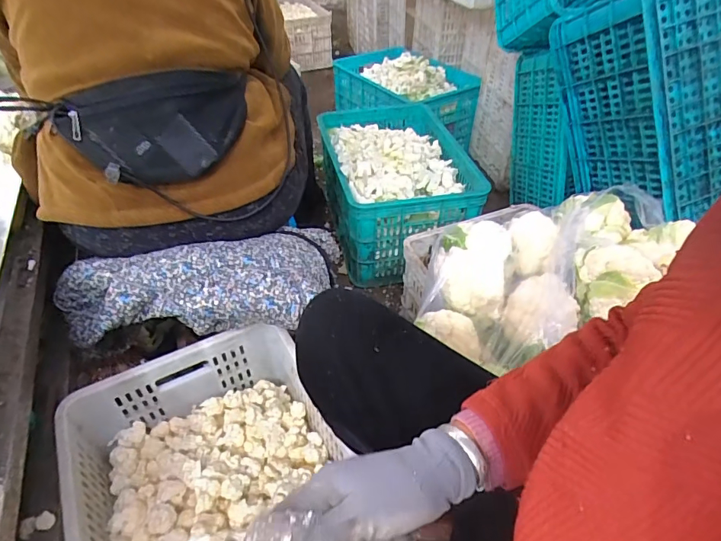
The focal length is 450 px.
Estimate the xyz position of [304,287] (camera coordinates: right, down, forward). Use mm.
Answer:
(-85, 26, 683)

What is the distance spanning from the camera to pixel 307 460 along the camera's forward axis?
0.691 metres

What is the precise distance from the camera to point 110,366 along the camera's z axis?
96.4cm

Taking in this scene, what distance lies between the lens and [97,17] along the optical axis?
2.115 feet

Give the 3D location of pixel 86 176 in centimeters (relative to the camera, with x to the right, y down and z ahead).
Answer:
(-40.4, -13.9, 66.5)

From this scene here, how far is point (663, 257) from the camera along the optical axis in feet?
2.346

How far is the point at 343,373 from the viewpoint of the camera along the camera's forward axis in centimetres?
46.8

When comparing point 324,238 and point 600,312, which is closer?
point 600,312

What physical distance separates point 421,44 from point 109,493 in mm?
1789

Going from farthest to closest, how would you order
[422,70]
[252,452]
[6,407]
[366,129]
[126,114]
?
[422,70]
[366,129]
[252,452]
[126,114]
[6,407]

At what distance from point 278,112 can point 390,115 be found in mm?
745

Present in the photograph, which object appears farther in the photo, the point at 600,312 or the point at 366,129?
the point at 366,129

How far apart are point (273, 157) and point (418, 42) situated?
132.8 cm

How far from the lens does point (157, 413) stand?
77.2 cm

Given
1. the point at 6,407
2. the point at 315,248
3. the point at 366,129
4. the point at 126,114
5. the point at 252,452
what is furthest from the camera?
the point at 366,129

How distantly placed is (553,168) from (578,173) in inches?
4.25

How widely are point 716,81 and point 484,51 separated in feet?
2.830

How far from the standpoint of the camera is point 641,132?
80.5cm

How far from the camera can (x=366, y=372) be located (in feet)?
1.519

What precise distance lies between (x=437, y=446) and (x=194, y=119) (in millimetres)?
551

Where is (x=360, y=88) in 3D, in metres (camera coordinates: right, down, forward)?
(0.001, -0.695, 1.724)

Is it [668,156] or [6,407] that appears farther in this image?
[668,156]

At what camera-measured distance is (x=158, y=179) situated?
66.6cm
